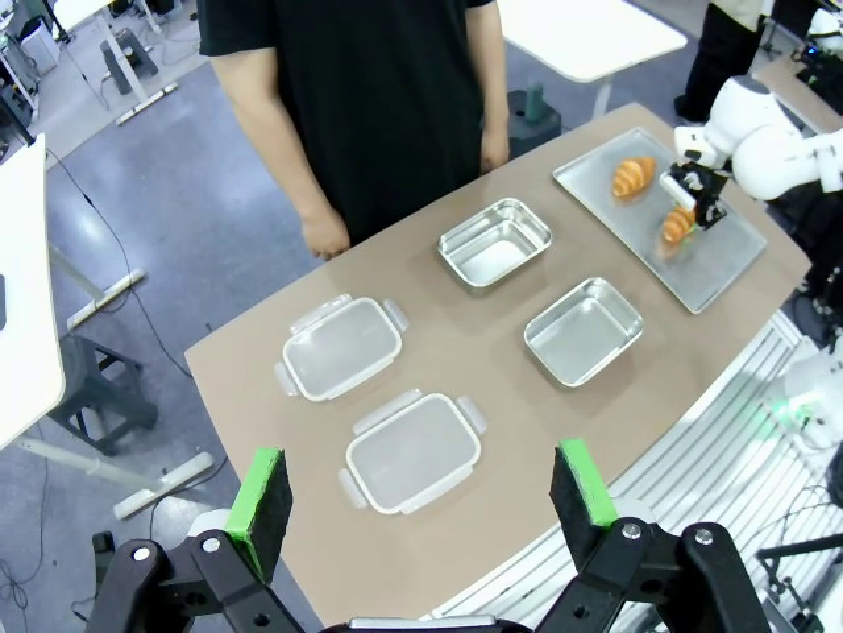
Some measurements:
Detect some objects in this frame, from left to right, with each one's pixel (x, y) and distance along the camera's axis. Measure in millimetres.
white table: [32, 375], 818 mm
gray plastic stool: [83, 360], 1371 mm
gray plastic stool: [127, 40], 2616 mm
clear plastic lid: [337, 347], 789 mm
clear plastic lid: [411, 451], 710 mm
metal tray: [498, 240], 876 mm
gray plastic stool: [532, 123], 1673 mm
white table: [588, 41], 1189 mm
metal tray: [592, 325], 784 mm
metal tray: [697, 272], 818 mm
white table: [729, 462], 783 mm

